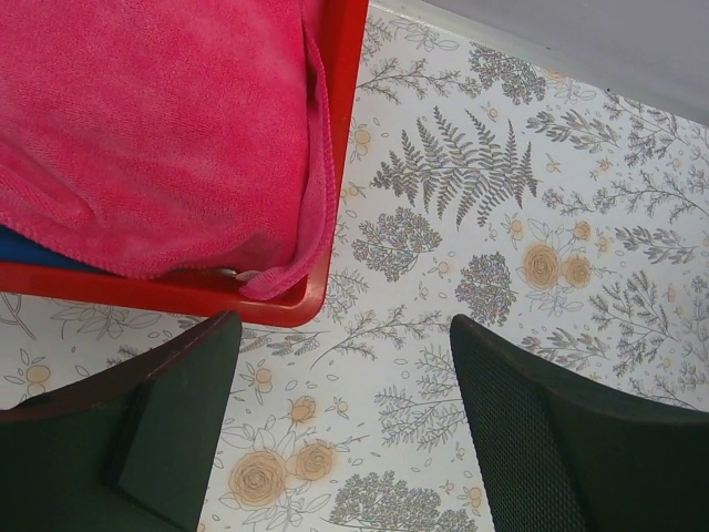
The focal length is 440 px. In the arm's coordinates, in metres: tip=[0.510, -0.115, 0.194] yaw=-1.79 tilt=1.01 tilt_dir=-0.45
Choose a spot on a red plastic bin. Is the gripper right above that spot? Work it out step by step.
Red plastic bin: pixel (181, 293)
Spot straight below the gripper: (288, 318)
Gap right in the picture ≈ -0.055 m
Gap up in the picture ≈ 0.012 m
Picture right, in the arm's axes = (cos(yaw), sin(yaw)) = (cos(-1.79), sin(-1.79)) = (-0.217, -0.976)
Picture up, in the arm's axes = (-sin(yaw), cos(yaw)) = (0.976, -0.217)
Move = gap right × picture right + gap up × picture up = -0.055 × (-0.217, -0.976) + 0.012 × (0.976, -0.217) = (0.024, 0.051) m
Goal = tip + move = (0.510, -0.115) + (0.024, 0.051) = (0.534, -0.064) m
Distance to move = √(0.024² + 0.051²) = 0.056 m
Lined up (within 0.02 m)? 0.056 ≥ 0.02, so no
